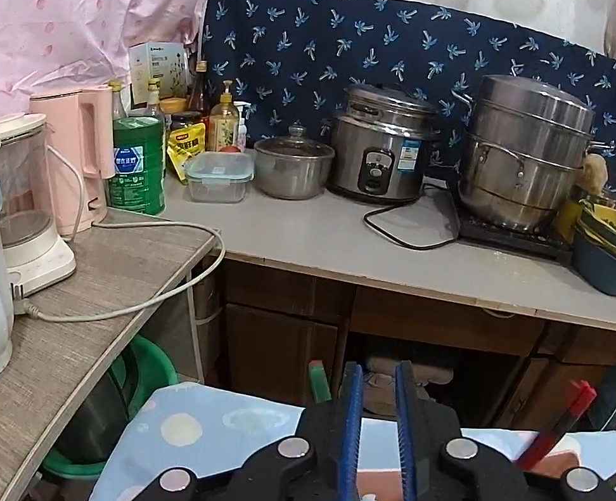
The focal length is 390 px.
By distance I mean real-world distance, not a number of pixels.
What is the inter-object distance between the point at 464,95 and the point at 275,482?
1119mm

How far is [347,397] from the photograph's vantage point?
0.10m

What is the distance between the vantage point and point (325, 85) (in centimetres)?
108.1

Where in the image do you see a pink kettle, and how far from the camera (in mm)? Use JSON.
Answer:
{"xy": [74, 158], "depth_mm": 540}

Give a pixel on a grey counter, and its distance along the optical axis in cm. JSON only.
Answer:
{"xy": [442, 278], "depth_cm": 64.3}

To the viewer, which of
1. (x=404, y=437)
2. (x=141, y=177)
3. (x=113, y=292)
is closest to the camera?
(x=404, y=437)

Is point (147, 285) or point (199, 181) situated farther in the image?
point (199, 181)

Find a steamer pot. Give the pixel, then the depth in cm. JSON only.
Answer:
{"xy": [524, 158], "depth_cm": 67.9}

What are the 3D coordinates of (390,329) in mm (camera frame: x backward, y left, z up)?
(-776, -168, -162)

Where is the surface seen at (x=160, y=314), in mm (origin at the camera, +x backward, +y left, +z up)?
(-716, 292, -118)

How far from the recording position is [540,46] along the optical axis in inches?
33.46

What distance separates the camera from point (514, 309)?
1.948 feet

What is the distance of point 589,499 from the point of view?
1.78 inches

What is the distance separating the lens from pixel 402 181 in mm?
877

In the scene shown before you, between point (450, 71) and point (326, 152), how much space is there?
0.45 metres

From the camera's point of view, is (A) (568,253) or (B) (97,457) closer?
(B) (97,457)

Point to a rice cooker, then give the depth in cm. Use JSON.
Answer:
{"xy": [381, 158], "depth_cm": 84.2}

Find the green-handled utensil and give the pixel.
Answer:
(319, 383)

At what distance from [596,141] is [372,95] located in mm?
701

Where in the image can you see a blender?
(23,202)

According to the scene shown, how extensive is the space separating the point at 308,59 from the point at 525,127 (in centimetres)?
66.3

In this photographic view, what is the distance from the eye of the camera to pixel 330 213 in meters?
0.84

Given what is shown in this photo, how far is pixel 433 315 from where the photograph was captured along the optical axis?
734 millimetres
